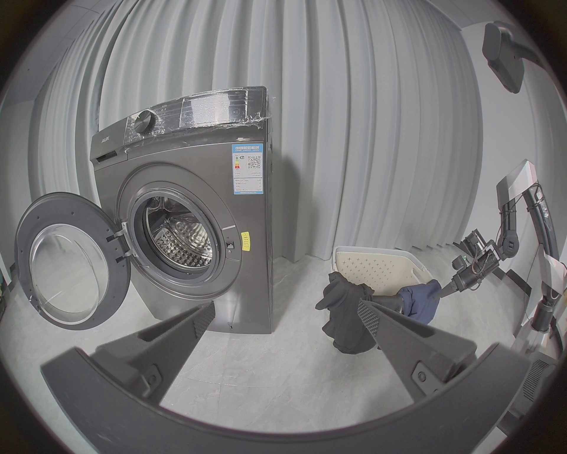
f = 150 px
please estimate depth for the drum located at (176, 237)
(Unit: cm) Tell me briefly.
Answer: The drum located at (176, 237) has a depth from the camera of 66.2 cm.
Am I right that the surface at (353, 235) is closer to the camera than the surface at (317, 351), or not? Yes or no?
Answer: No.
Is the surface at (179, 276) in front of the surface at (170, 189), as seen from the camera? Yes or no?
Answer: No.
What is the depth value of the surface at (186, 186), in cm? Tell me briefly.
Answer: From the lens, the surface at (186, 186) is about 33.0 cm away.
